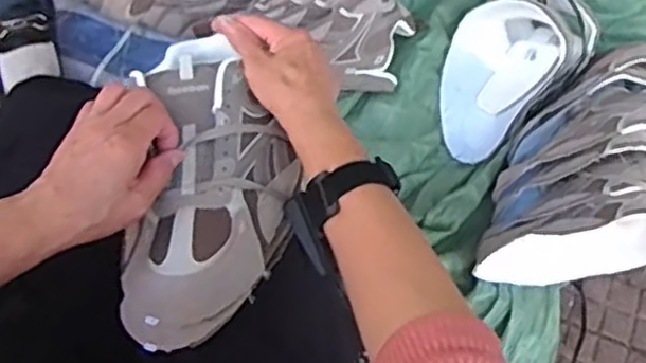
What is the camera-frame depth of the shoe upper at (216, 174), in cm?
57.0
